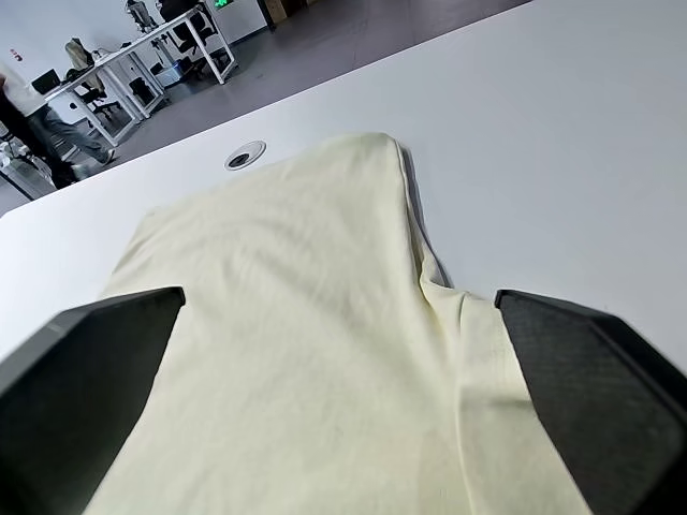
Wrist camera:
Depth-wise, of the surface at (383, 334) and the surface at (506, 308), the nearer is the surface at (506, 308).
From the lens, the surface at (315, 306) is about 22.2 cm away.
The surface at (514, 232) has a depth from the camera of 19.5 cm.
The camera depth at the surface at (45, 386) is 5.4 cm.
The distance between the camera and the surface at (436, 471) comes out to 14.0 cm.
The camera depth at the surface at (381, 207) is 25.7 cm.
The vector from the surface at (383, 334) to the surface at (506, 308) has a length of 10.2 cm.
